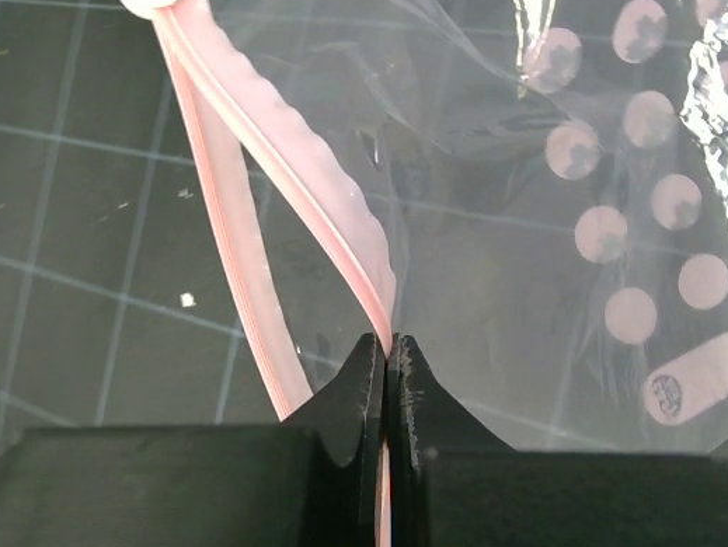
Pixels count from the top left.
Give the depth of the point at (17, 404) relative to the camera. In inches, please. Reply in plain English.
From the lens, the point at (17, 404) is about 18.0 inches away.
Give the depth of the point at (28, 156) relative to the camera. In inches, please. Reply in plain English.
From the lens, the point at (28, 156) is about 18.4 inches away.
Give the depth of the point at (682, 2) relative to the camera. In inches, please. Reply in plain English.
From the lens, the point at (682, 2) is about 10.9 inches away.
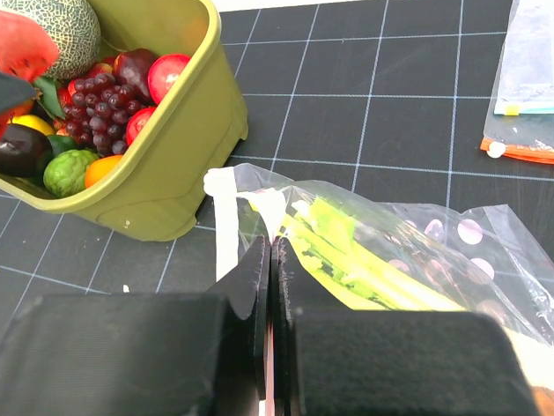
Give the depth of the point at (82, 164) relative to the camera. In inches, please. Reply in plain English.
From the lens, the point at (82, 164) is about 16.8 inches away.
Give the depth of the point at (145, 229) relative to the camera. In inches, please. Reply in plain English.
From the lens, the point at (145, 229) is about 15.4 inches away.
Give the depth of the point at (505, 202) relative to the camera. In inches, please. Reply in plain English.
From the lens, the point at (505, 202) is about 14.1 inches away.
